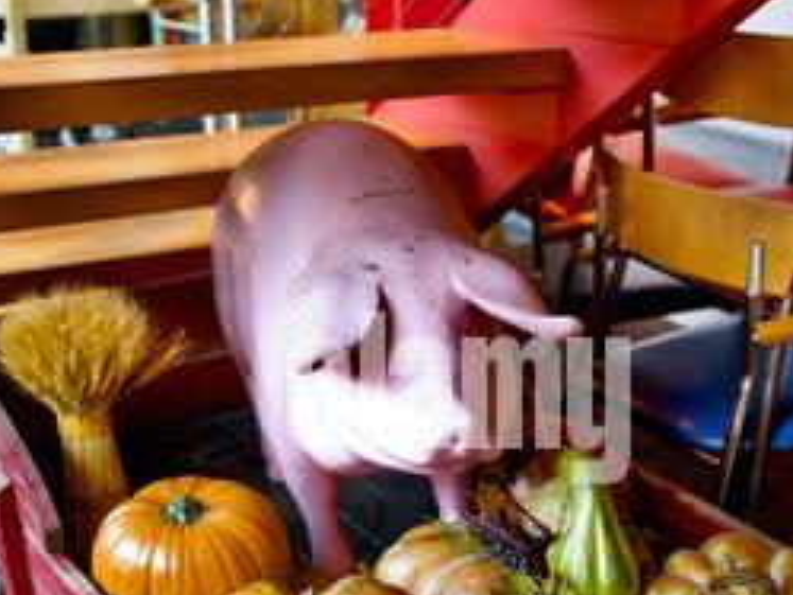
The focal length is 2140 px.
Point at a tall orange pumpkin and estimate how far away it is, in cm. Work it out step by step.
Pixel: (186, 552)
Endpoints: (97, 583), (278, 517)
Apparent size = √((278 − 97)² + (583 − 517)²) = 193 px
True size ≈ 24.6 cm
Distance from the camera = focal length × true size / apparent size = 2140 × 24.6 / 193 = 272.8 cm
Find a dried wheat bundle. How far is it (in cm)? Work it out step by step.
Pixel: (84, 383)
Endpoints: (78, 287), (87, 555)
Apparent size = √((87 − 78)² + (555 − 287)²) = 268 px
True size ≈ 37.3 cm
Distance from the camera = focal length × true size / apparent size = 2140 × 37.3 / 268 = 297.8 cm
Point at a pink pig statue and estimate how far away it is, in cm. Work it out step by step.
Pixel: (335, 291)
Endpoints: (329, 122), (351, 567)
Apparent size = √((351 − 329)² + (567 − 122)²) = 446 px
True size ≈ 57.8 cm
Distance from the camera = focal length × true size / apparent size = 2140 × 57.8 / 446 = 277.3 cm
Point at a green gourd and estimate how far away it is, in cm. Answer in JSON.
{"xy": [590, 548], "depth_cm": 264.3}
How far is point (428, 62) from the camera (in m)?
3.293
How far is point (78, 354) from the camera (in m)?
2.949
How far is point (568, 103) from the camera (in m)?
3.511
